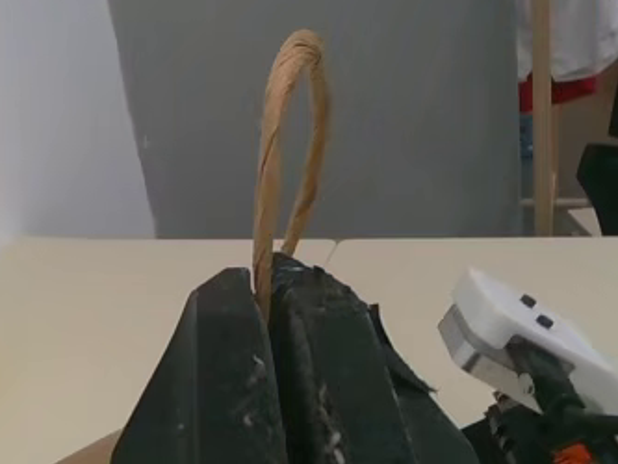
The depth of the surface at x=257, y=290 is 8.6 cm.
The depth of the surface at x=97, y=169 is 95.0 cm.
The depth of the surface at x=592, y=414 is 24.4 cm.
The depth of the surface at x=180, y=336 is 7.4 cm.
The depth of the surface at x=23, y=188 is 82.0 cm.
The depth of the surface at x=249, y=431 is 6.0 cm.
